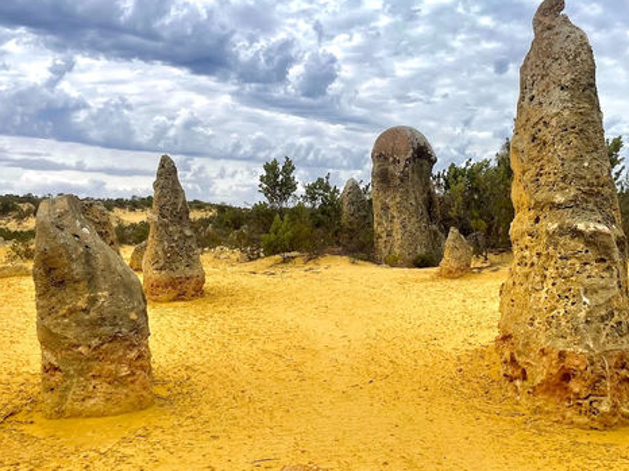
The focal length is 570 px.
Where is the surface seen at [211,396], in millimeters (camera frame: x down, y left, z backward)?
(1831, 1170, -6640)

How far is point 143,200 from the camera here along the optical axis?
156ft

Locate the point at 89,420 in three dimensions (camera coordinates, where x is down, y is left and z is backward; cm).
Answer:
(182, 220, -581)

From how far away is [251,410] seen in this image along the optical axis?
6198 millimetres

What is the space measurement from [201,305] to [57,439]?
6.20m

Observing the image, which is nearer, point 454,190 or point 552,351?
point 552,351

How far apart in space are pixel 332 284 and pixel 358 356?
532 centimetres

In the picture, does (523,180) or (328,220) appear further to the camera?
(328,220)

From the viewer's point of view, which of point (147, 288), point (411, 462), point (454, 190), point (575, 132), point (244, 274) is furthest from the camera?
point (454, 190)

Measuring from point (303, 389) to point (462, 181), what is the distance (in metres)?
15.2

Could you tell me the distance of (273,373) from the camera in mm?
7582

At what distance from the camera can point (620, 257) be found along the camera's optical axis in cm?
597

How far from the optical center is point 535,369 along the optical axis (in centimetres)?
590

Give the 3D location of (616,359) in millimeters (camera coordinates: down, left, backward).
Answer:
(1218, -2955, -5442)

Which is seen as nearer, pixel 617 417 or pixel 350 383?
pixel 617 417

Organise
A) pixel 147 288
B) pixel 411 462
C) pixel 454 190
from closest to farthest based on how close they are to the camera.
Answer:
pixel 411 462 < pixel 147 288 < pixel 454 190

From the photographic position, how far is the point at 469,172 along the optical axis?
21.3m

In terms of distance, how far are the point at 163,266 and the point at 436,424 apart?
25.0 feet

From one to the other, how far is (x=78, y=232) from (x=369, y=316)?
585 centimetres

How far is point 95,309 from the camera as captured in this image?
6037 mm

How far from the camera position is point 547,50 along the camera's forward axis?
663 centimetres

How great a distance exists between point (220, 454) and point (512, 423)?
114 inches

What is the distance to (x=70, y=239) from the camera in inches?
242
